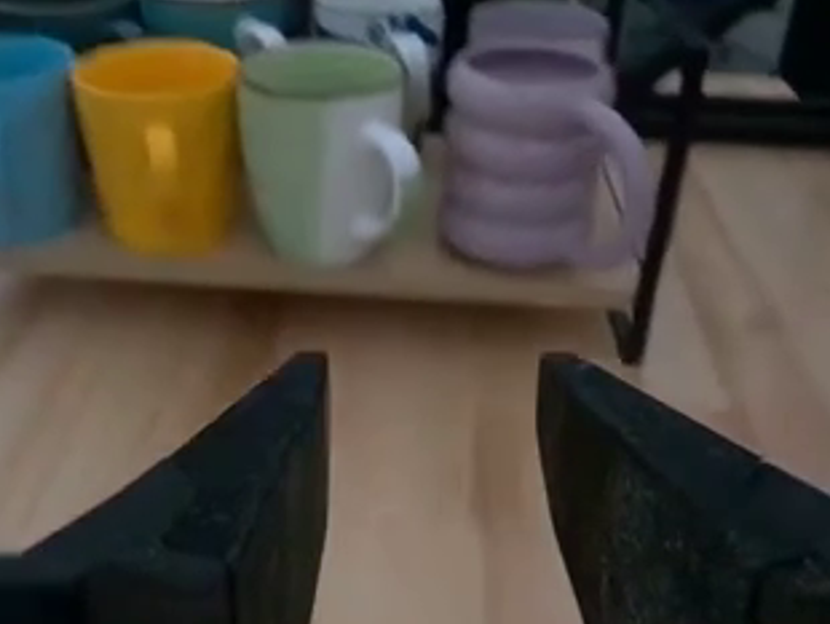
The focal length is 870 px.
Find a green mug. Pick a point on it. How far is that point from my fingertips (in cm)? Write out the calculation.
Where the fingertips would meet: at (450, 402), depth ≈ 11.0 cm
Green mug: at (325, 148), depth ≈ 41.7 cm
Forward = object depth - fingertip depth = 41.7 - 11.0 = 30.7 cm
Right of the fingertips ≈ -3.2 cm
Down from the fingertips ≈ -6.8 cm
Distance = √(forward² + right² + down²) = √(30.7² + (-3.2)² + (-6.8)²) = 31.6 cm
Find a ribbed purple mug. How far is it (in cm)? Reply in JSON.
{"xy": [526, 156], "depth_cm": 43.3}
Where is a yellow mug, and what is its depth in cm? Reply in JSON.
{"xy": [159, 143], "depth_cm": 43.4}
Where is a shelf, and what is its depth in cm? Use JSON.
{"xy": [285, 269], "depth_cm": 47.5}
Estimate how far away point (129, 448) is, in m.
0.416
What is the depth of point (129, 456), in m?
0.410
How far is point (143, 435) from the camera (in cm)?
42.3
